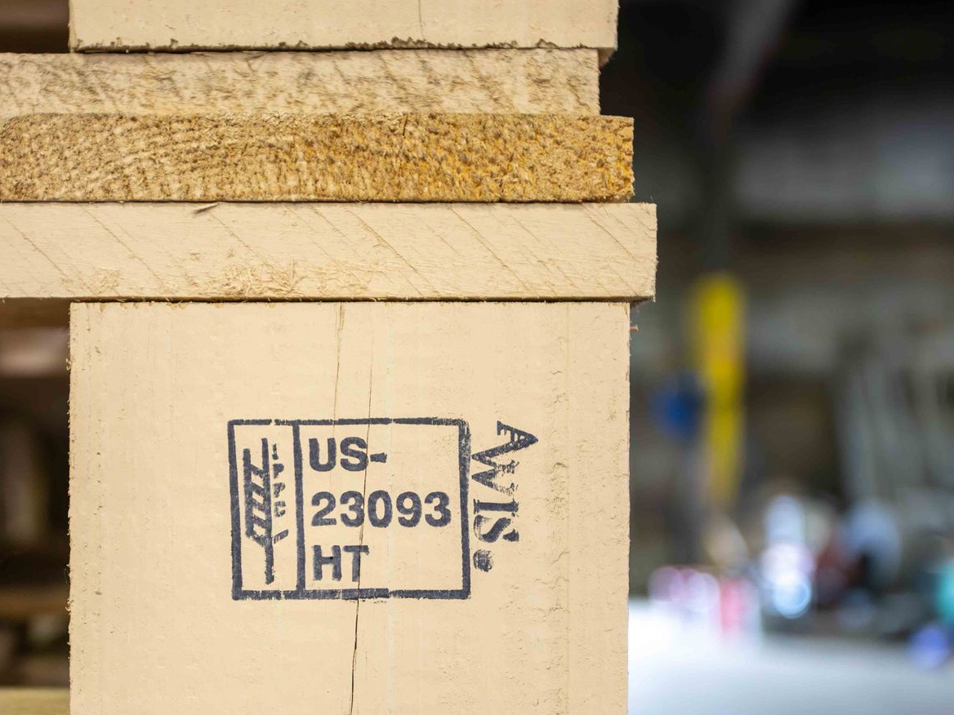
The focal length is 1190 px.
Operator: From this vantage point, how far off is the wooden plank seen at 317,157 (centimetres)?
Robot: ~26 cm
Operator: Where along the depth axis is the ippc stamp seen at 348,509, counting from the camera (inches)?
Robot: ~10 in
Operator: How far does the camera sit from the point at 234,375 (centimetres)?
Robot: ~26 cm
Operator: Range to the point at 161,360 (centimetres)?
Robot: ~26 cm
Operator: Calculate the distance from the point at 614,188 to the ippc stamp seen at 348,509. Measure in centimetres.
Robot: ~9 cm
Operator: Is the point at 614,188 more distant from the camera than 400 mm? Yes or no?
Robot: no
